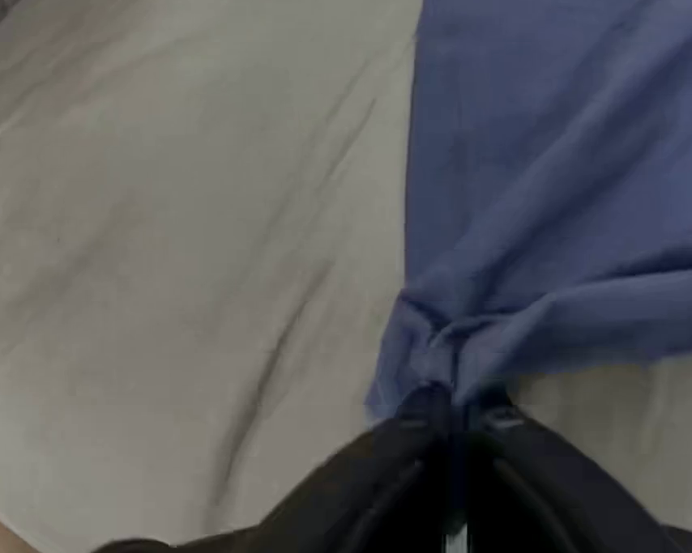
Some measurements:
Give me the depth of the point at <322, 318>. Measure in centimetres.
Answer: I'd say 14.1 centimetres.
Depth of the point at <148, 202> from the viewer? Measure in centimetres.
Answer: I'd say 17.6 centimetres.
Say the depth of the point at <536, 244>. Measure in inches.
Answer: 5.6 inches.
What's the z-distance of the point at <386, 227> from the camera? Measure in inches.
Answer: It's about 5.9 inches away.
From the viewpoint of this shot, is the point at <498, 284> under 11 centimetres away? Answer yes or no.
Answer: no
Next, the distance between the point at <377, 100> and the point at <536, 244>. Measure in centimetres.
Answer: I'd say 8.4 centimetres.
